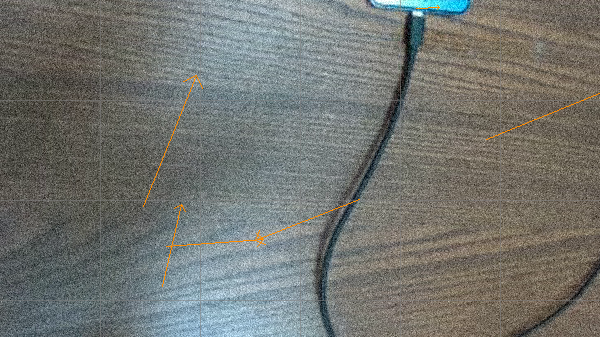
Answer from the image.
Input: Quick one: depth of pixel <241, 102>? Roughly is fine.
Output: 0.36 m
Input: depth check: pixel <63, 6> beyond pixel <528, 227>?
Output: No
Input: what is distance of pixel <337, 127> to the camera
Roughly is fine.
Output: 0.38 m
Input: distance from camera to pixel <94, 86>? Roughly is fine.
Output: 0.34 m
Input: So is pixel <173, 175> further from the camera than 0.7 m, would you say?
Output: No
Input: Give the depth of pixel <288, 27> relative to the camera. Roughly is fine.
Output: 0.35 m
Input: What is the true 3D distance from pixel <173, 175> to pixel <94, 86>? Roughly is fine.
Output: 0.07 m
